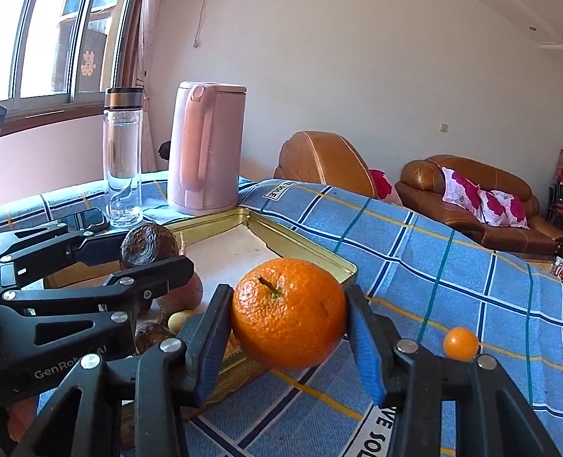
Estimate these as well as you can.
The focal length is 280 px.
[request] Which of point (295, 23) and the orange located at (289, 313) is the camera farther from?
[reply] point (295, 23)
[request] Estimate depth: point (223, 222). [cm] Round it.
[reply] 38
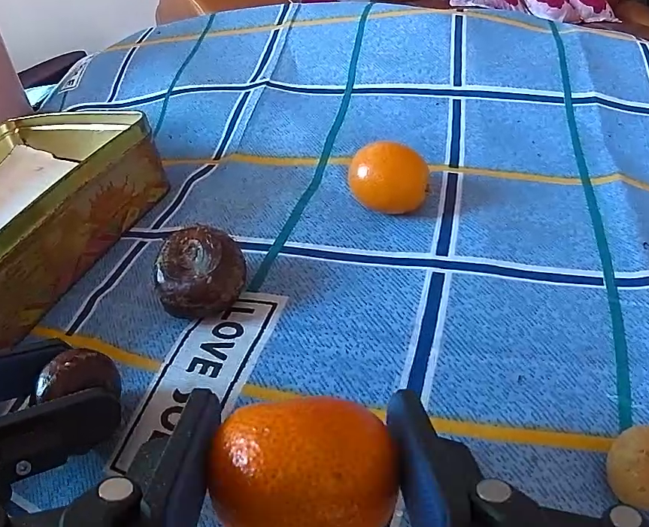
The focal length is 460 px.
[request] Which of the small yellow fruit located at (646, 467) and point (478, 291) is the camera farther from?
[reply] point (478, 291)
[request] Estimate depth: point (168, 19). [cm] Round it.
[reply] 143
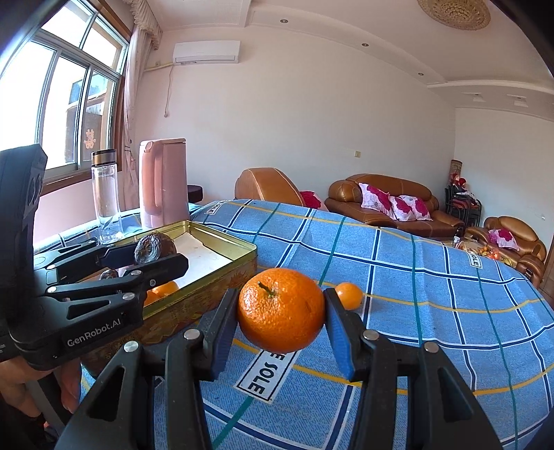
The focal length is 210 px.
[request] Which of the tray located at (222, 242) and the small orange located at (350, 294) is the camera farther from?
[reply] tray
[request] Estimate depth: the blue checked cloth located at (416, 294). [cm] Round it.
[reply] 28
